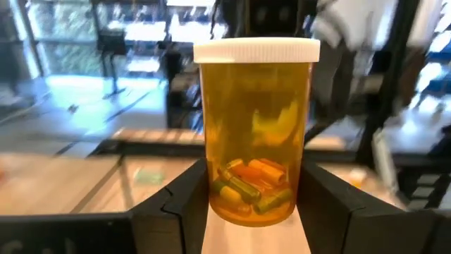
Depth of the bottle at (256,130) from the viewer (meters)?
Approximately 0.080 meters.

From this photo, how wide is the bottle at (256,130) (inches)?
1.5 inches or so.

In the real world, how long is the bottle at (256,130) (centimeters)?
Probably 7.0 centimeters.

